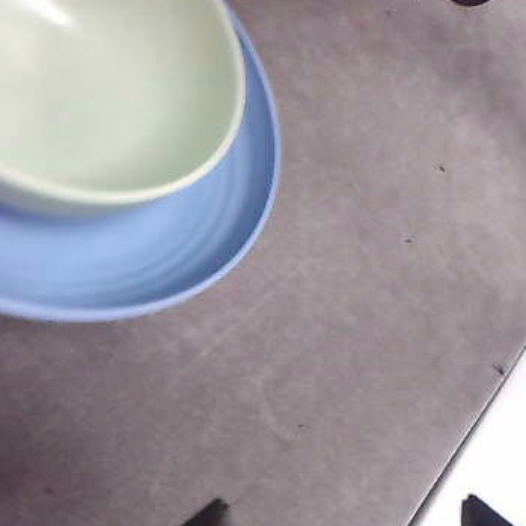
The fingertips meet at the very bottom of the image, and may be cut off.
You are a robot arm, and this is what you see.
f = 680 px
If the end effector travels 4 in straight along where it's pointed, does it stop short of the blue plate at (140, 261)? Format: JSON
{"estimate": true}
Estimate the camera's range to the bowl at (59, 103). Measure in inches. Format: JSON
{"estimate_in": 13.9}
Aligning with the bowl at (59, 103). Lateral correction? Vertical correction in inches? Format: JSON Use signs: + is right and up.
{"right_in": -5.9, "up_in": 2.7}
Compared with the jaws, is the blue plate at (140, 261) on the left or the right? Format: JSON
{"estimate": "left"}
